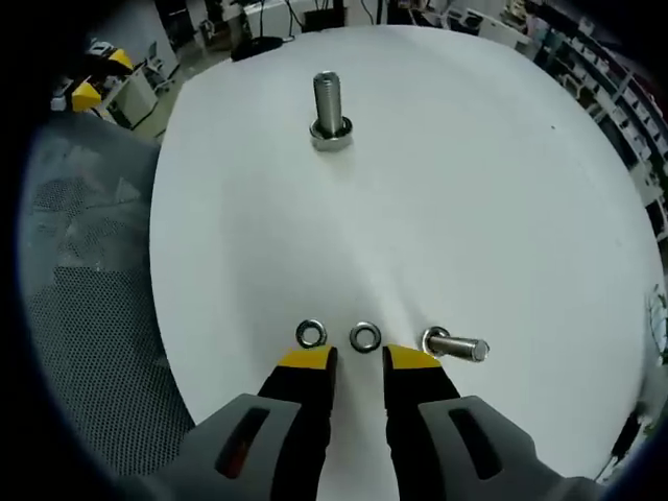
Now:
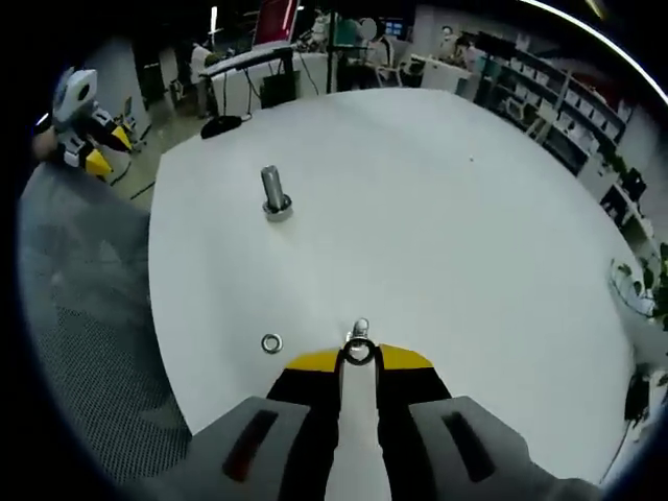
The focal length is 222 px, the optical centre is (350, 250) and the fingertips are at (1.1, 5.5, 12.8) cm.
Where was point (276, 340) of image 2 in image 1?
[318, 329]
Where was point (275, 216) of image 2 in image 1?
[326, 143]
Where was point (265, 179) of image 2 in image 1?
[319, 88]
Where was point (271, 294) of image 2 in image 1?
[315, 258]
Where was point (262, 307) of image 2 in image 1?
[301, 275]
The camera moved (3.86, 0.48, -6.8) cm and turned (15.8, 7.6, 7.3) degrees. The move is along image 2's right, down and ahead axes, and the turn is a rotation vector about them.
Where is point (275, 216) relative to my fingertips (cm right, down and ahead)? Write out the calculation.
In image 1: (326, 143)
Lens distortion: too large to triangulate
Estimated depth ≈ 24.9 cm
Right of the camera ≈ -8.9 cm
Down from the camera ≈ -4.0 cm
From the fingertips = (right, down, depth) - fingertips = (-8.9, -4.0, 24.9) - (1.1, 5.5, 12.8) = (-10.0, -9.5, 12.1) cm
If I closed now, would that point be between the fingertips? no
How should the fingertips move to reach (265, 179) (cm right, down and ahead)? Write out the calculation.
In image 1: (319, 88)
Lens distortion: too large to triangulate
Estimated depth ≈ 21.6 cm
Right of the camera ≈ -9.1 cm
Down from the camera ≈ -7.6 cm
From the fingertips = (right, down, depth) - fingertips = (-9.1, -7.6, 21.6) - (1.1, 5.5, 12.8) = (-10.2, -13.1, 8.8) cm
If I closed now, would that point be between the fingertips? no
